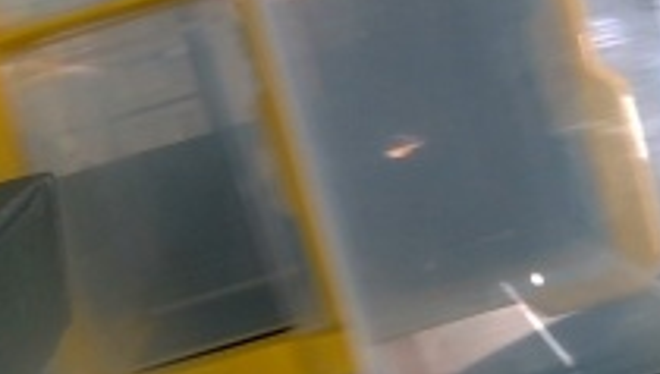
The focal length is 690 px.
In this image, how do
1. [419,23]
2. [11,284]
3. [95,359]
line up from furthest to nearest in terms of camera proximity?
[95,359], [419,23], [11,284]

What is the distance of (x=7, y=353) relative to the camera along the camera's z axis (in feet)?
0.261

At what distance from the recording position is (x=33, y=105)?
0.223 metres

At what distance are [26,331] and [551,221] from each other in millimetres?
175

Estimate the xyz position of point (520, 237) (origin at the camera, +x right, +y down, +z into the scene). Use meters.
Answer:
(0.062, 0.016, 0.221)

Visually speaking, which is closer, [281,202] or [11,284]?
[11,284]

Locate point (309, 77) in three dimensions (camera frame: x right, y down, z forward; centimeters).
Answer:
(-0.6, -3.5, 21.3)

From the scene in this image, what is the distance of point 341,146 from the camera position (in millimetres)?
216

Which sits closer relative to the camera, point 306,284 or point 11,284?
point 11,284

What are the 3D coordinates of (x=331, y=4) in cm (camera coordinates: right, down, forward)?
(0.1, -5.7, 21.0)

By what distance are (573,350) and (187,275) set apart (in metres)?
0.128

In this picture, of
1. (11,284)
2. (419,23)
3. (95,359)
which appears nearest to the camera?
(11,284)

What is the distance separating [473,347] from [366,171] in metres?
0.066

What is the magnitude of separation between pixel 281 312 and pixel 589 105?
0.121 meters

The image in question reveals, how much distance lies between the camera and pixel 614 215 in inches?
8.69

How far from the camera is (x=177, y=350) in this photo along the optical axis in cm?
23.5

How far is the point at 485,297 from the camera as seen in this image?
22.3 centimetres

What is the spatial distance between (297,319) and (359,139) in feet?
0.213

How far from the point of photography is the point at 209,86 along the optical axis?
223 millimetres

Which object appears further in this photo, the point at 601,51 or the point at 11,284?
the point at 601,51

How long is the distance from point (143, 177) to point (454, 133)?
0.103 m

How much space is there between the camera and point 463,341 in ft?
0.730

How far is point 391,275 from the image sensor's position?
222 mm
